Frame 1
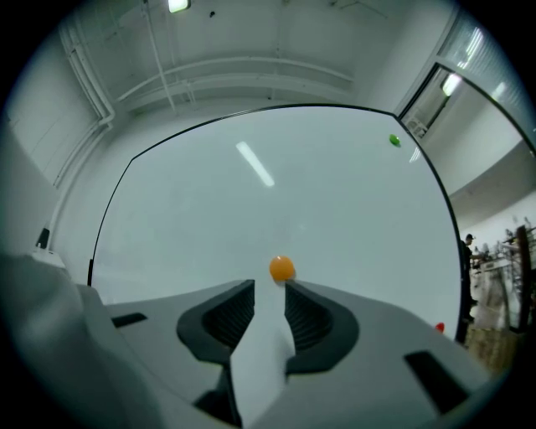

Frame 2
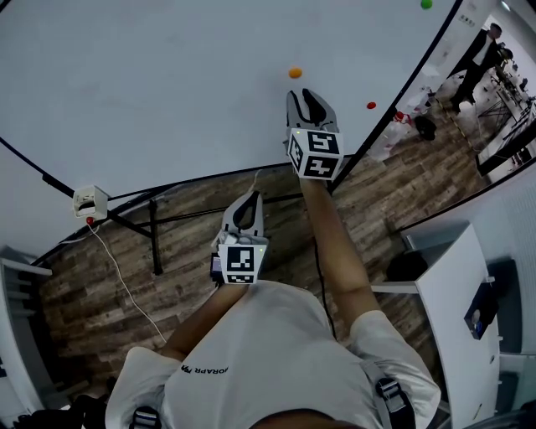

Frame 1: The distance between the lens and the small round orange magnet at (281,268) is 15 centimetres.
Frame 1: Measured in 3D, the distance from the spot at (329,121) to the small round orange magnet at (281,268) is 34 centimetres.
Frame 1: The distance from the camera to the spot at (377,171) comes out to 18 centimetres.
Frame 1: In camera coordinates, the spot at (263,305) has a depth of 14 centimetres.
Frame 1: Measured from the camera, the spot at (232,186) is 22 centimetres away.
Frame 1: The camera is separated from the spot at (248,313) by 9 centimetres.
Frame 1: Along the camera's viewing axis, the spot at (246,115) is 32 centimetres out.
